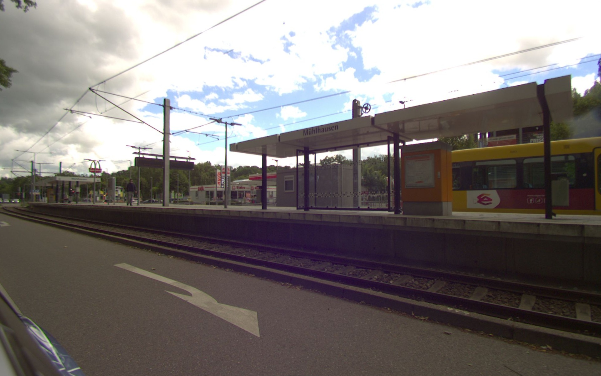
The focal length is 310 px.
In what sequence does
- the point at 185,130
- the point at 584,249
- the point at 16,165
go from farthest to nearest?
the point at 16,165
the point at 185,130
the point at 584,249

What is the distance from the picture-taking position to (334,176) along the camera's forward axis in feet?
59.4

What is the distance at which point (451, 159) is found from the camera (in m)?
8.66

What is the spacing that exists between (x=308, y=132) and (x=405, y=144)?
3.09 metres

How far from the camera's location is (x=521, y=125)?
8412 millimetres

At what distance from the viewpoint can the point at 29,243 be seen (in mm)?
10239

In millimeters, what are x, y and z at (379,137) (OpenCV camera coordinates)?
(2670, -1545, 9996)

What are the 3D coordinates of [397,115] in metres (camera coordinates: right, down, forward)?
(2.58, -1.76, 7.93)

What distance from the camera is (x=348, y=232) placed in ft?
28.9

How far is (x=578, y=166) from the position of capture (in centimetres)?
1055

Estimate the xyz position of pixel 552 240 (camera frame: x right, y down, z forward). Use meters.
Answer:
(4.71, 0.96, 5.75)

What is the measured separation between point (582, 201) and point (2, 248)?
18631 millimetres

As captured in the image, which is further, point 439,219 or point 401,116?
point 401,116

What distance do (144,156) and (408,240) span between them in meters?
16.6

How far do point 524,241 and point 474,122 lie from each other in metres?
3.30

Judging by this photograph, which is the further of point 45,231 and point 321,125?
point 45,231

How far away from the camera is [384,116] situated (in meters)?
8.19

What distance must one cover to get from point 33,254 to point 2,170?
51.3 meters

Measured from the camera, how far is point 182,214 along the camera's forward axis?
1351cm

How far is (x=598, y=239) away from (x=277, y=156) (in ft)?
35.4

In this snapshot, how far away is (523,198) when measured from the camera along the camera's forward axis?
11.6m

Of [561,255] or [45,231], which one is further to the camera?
[45,231]

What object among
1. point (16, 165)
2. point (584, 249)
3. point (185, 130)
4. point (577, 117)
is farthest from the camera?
point (16, 165)
